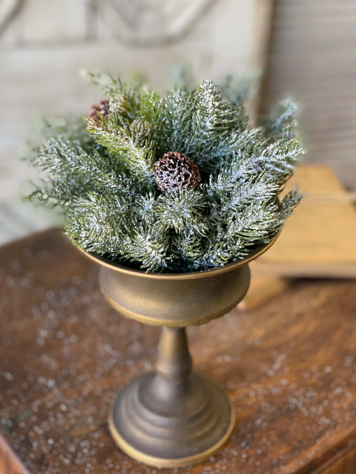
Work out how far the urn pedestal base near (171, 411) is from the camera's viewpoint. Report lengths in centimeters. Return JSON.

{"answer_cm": 61.8}

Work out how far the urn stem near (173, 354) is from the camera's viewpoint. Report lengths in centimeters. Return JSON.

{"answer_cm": 60.2}

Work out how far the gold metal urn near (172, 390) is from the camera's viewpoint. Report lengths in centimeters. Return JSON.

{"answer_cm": 62.1}

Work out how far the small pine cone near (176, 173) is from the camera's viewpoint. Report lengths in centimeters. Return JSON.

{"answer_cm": 47.7}

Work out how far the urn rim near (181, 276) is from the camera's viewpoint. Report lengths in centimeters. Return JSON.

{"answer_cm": 48.1}

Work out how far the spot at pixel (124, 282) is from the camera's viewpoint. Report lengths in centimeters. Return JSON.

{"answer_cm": 53.3}

